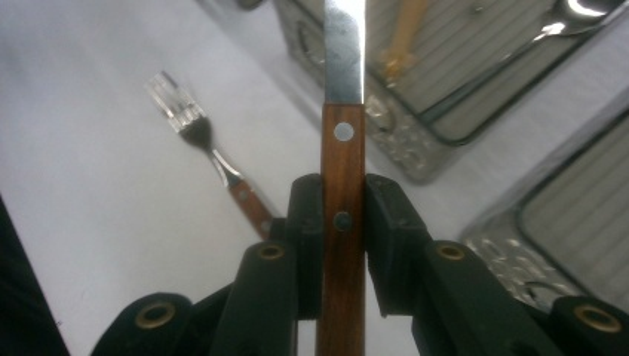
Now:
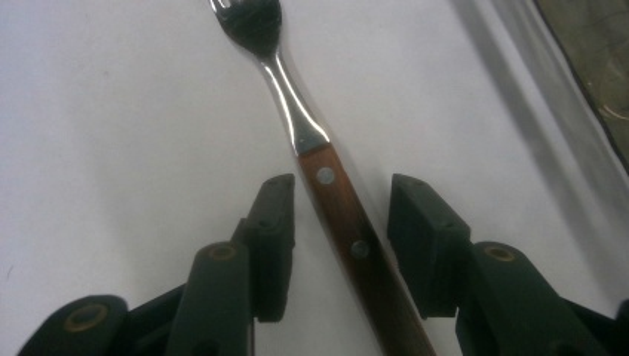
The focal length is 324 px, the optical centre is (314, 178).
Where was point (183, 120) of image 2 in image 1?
[169, 188]
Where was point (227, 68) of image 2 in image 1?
[188, 157]
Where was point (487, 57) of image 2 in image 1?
[313, 121]
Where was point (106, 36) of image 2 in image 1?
[124, 157]
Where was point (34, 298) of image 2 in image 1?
[98, 306]
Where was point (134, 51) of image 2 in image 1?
[139, 160]
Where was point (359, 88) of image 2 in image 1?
[255, 151]
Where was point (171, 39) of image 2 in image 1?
[157, 150]
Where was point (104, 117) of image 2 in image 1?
[127, 197]
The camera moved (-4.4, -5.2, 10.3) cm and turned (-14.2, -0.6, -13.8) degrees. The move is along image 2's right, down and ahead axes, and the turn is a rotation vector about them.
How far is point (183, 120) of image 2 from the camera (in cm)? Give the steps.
Same point in image 1: (169, 188)
Lens distortion: small
Without the rotation = (169, 188) rotated by (14.2, 0.6, 13.8) degrees = (179, 71)
Parallax in y = 71 - 120 = -49 px
Pixels from centre = 71 - 178 = -107 px
Depth = (focal length * move down - pixels from centre * move ahead) / parallax = (324 * (-5.2) - (-107) * 10.3) / (-49) = (-1684.8 - (-1102.1)) / (-49) = -582.7 / (-49) = 11.9 cm
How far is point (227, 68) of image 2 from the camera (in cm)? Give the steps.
Same point in image 1: (188, 157)
Lens distortion: small
Without the rotation = (188, 157) rotated by (14.2, 0.6, 13.8) degrees = (204, 43)
Parallax in y = 43 - 68 = -25 px
Pixels from centre = 43 - 178 = -135 px
Depth = (focal length * move down - pixels from centre * move ahead) / parallax = (324 * (-5.2) - (-135) * 10.3) / (-25) = (-1684.8 - (-1390.5)) / (-25) = -294.3 / (-25) = 11.8 cm
